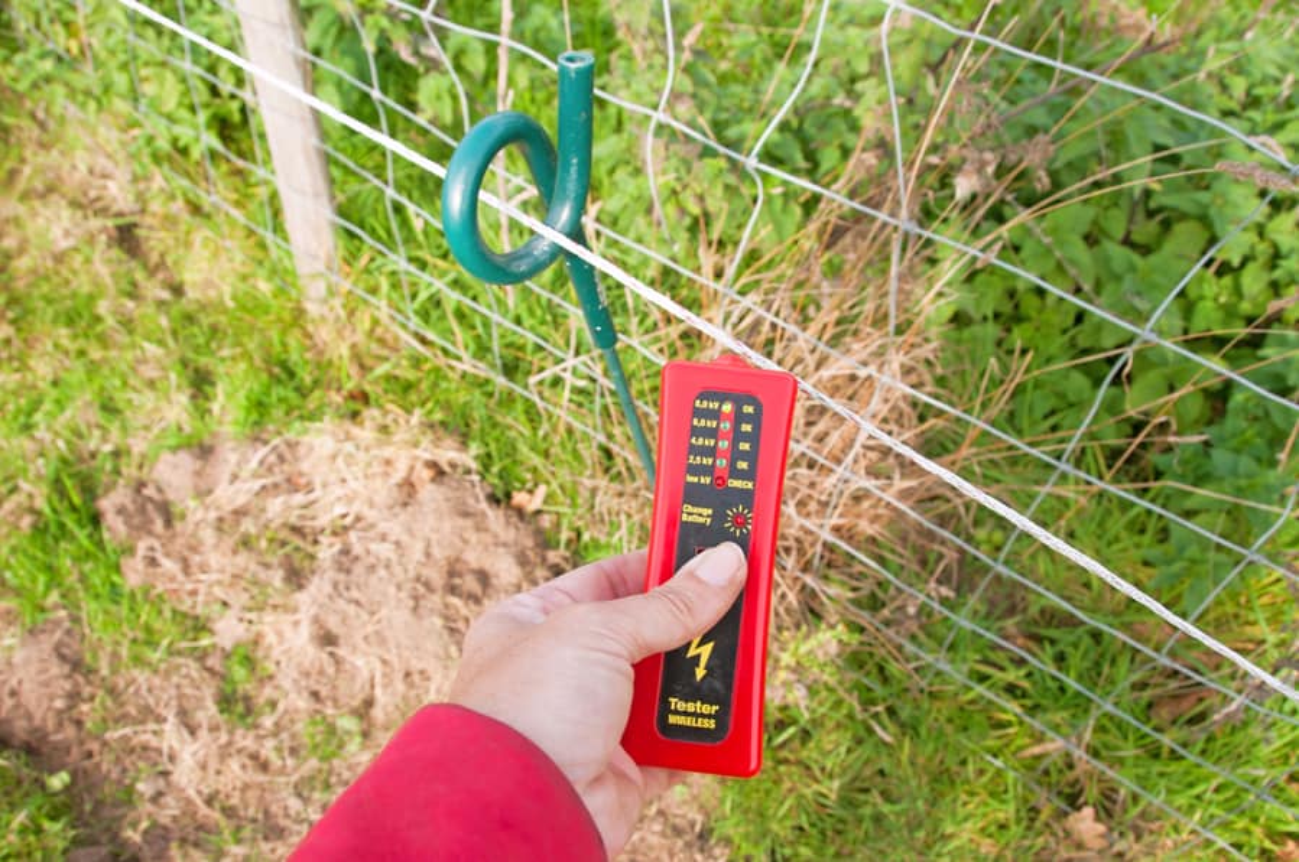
Hey, how wide's the red fence tester?
(A) 16 mm
(B) 30 mm
(C) 56 mm
(C)
Give me a length estimate for the red fence tester.
(A) 373 mm
(B) 190 mm
(C) 97 mm
(B)
